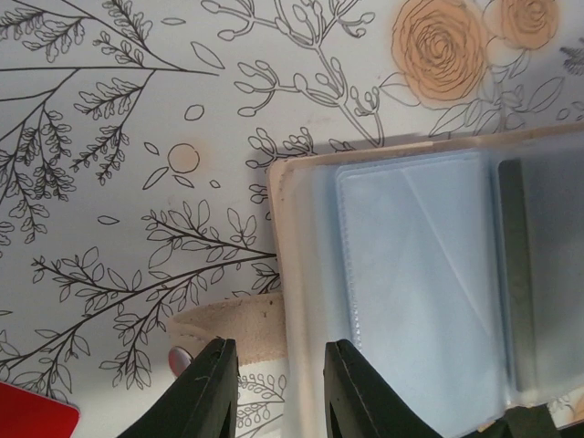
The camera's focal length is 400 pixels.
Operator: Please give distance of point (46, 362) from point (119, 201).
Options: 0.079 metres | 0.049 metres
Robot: 0.049 metres
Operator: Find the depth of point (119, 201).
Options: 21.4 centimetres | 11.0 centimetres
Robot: 11.0 centimetres
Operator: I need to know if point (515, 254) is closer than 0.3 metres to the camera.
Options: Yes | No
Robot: Yes
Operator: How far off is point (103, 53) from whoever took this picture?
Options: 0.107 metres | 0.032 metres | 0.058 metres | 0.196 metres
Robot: 0.107 metres
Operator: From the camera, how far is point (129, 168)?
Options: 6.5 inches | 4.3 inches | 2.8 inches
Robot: 4.3 inches
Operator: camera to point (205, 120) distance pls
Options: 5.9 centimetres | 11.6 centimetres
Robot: 11.6 centimetres
